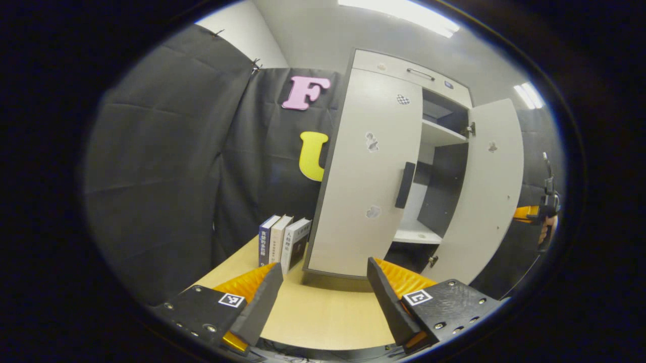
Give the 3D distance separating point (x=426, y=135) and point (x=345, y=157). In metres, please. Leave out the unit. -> 0.435
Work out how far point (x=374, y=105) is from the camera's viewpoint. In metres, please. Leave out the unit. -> 0.436
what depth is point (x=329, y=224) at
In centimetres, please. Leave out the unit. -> 49.7
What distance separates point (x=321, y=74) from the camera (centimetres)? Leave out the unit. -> 94.2
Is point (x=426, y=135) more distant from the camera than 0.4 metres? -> Yes.
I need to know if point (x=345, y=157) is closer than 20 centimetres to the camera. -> No.
